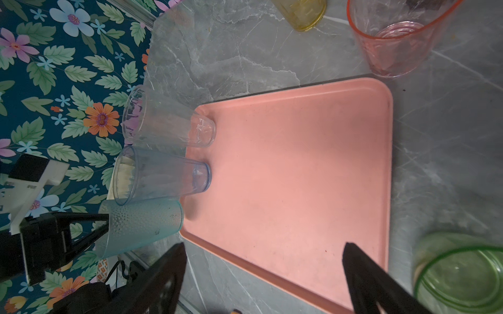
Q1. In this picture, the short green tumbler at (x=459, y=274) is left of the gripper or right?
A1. right

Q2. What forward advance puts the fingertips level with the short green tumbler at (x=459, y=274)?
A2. ~0.038 m

